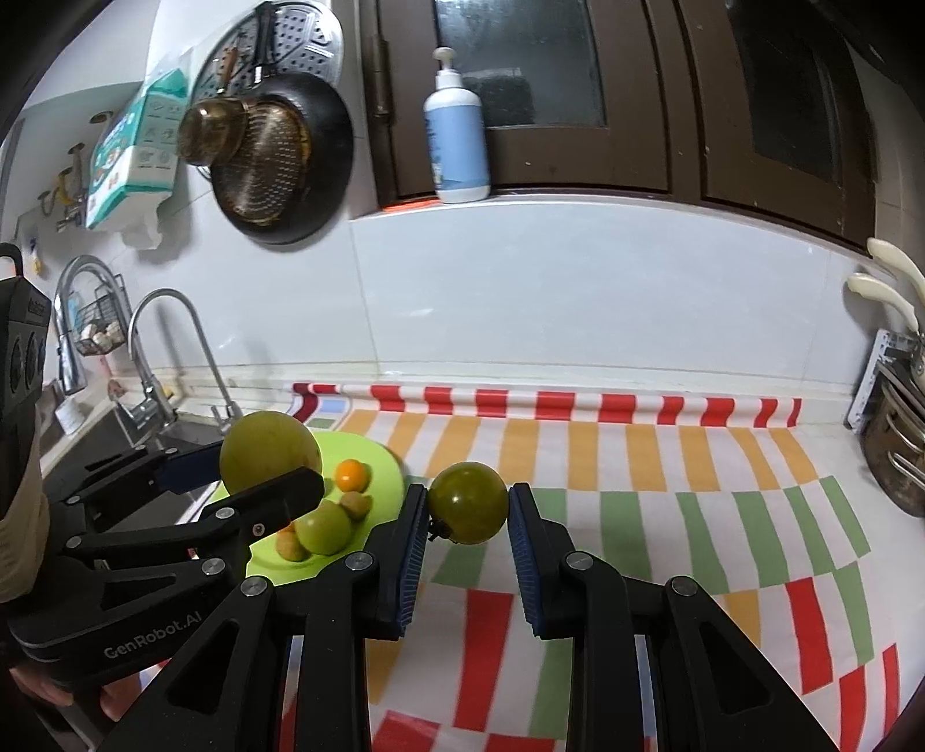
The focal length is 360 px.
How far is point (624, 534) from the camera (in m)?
0.271
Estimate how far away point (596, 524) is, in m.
0.286
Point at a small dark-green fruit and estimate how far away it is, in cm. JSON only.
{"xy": [469, 502], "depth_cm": 11.2}
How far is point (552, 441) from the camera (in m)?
0.385
